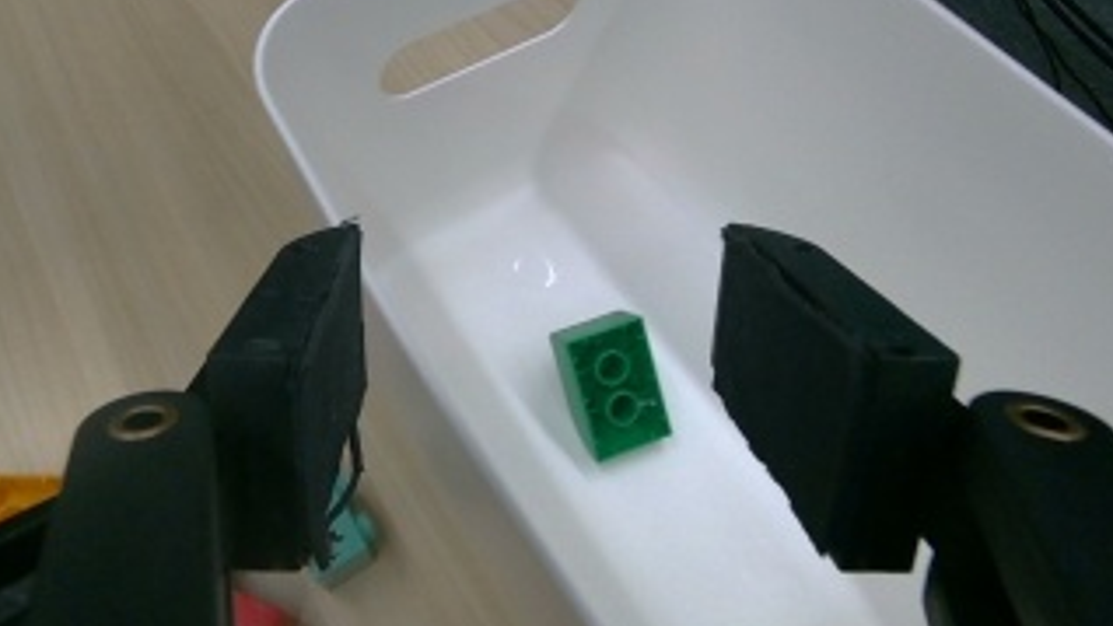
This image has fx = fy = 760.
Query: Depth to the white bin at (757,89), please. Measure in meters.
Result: around 0.285 m
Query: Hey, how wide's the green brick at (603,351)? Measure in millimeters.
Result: around 33 mm
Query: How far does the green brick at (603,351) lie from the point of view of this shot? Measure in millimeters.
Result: around 278 mm
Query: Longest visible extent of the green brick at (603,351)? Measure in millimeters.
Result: around 51 mm
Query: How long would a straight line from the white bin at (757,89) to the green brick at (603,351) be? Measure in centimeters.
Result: around 11.5 cm
